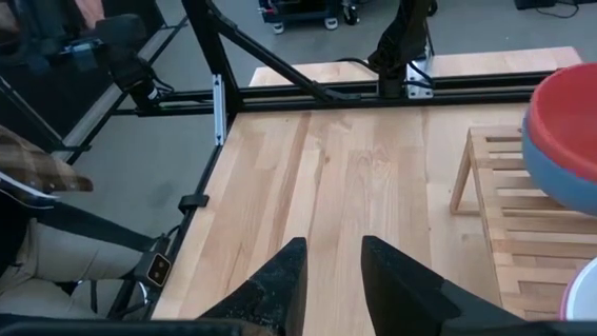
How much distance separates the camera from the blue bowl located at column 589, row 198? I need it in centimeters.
28.2 cm

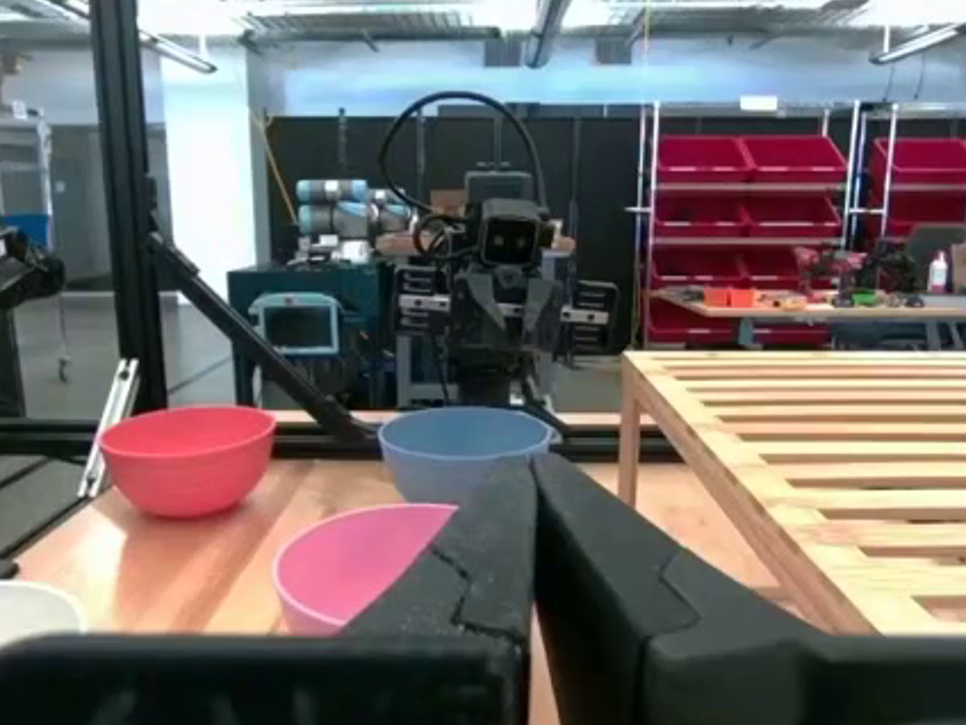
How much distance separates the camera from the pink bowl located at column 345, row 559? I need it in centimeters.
45.6 cm

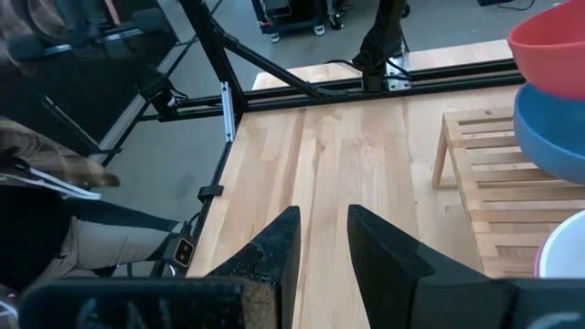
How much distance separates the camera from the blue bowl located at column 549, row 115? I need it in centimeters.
34.3 cm

